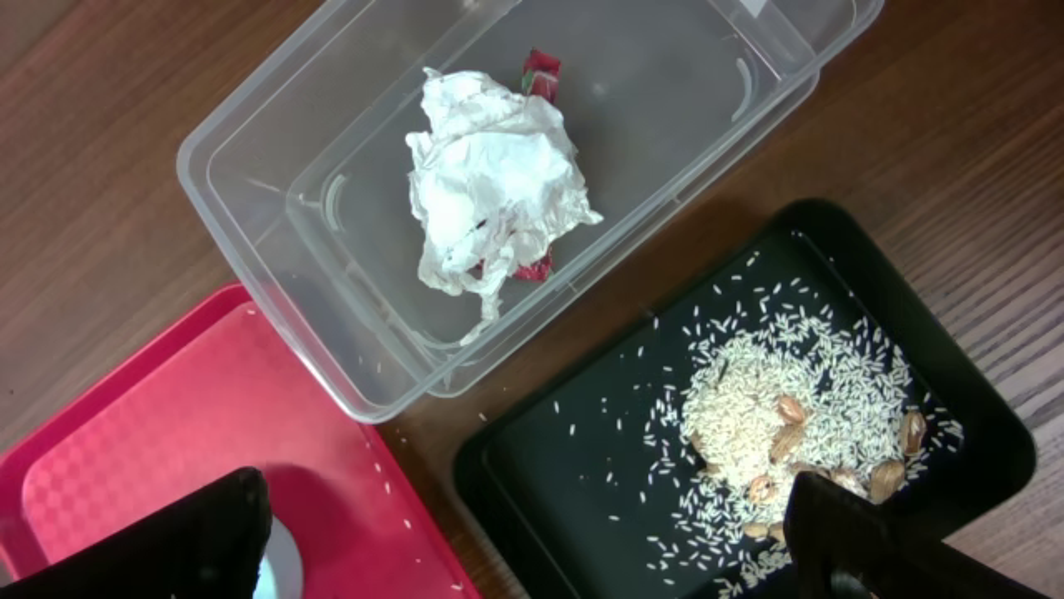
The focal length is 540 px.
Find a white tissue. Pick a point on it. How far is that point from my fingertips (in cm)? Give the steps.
Where the fingertips would meet: pixel (526, 495), depth: about 9.5 cm
White tissue: pixel (496, 177), depth: about 31.2 cm
Ahead = object depth - fingertip depth = 31.2 - 9.5 = 21.7 cm
Right of the fingertips: about -1.8 cm
Down from the fingertips: about -10.4 cm
Straight-line distance = sqrt(ahead^2 + right^2 + down^2) = sqrt(21.7^2 + (-1.8)^2 + (-10.4)^2) = 24.1 cm
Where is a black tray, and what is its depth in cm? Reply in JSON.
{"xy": [541, 498], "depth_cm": 34.9}
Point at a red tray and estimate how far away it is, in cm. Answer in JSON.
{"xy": [211, 405], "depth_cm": 38.6}
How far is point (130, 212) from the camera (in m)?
0.406
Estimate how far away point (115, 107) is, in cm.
41.2
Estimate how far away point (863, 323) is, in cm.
32.2
